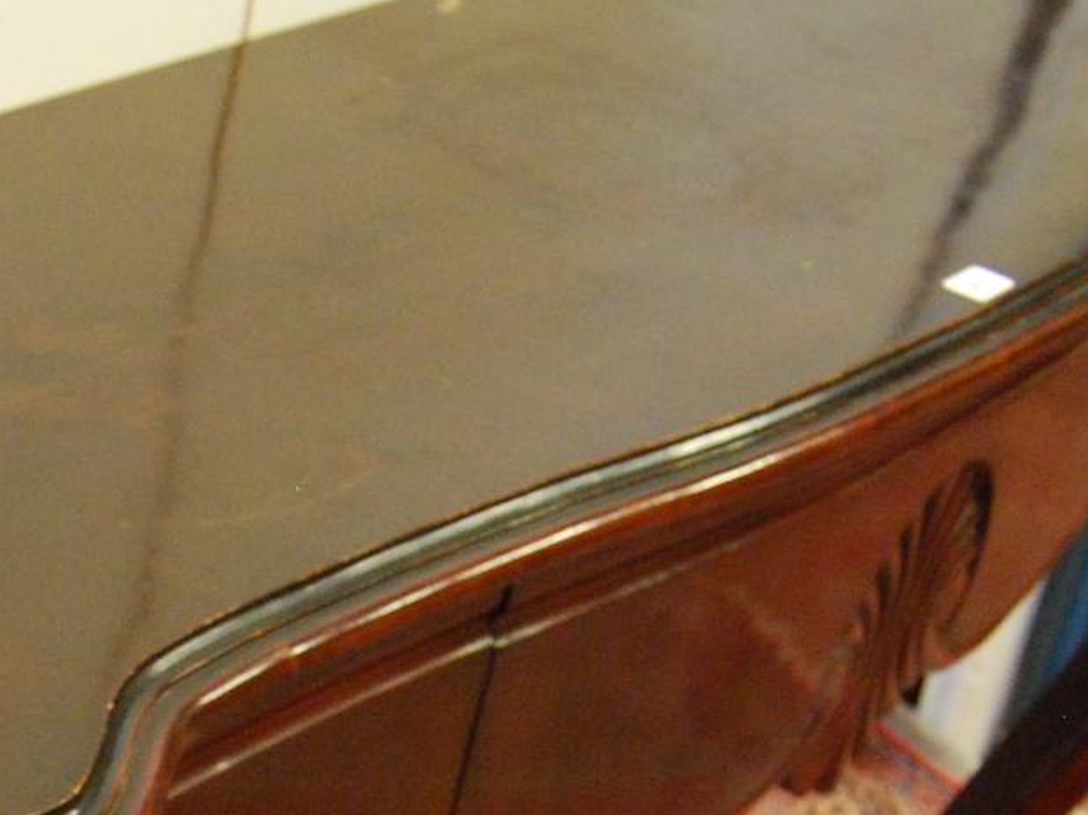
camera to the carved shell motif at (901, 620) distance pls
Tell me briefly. From the viewpoint of this photo, the carved shell motif at (901, 620) is 261.9 cm away.
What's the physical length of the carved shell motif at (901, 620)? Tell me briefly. The longest side of the carved shell motif at (901, 620) is approximately 22.3 cm.
